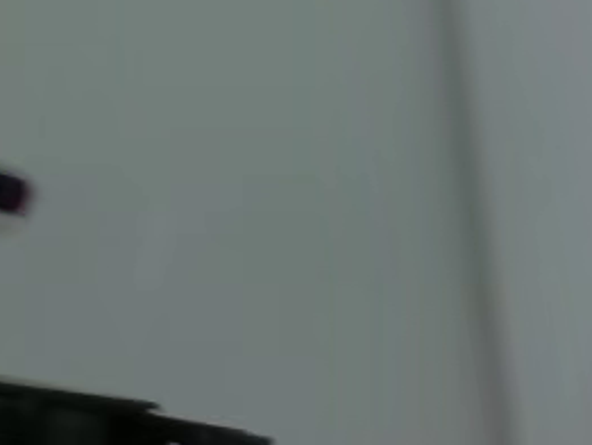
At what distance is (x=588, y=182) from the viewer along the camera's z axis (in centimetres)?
86.2

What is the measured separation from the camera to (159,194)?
870 millimetres

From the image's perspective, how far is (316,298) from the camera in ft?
3.017

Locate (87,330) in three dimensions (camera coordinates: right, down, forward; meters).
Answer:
(-0.132, 0.068, 0.860)

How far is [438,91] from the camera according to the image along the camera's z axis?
937 millimetres

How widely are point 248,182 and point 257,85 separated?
0.207ft

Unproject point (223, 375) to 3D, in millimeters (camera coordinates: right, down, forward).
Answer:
(-48, 101, 899)

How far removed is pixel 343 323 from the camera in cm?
92.9

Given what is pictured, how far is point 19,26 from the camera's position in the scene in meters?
0.823

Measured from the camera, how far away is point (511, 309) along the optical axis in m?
0.963

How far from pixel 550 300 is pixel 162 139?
27.8 cm

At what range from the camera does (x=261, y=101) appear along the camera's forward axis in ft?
2.918

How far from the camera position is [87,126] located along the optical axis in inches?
33.32

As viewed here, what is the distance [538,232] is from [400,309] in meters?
0.105

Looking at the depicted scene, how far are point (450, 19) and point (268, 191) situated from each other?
0.172m

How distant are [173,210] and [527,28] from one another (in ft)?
0.835

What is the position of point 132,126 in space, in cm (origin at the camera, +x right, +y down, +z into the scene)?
(-10.2, -6.1, 85.7)

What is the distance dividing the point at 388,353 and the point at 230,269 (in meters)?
0.131
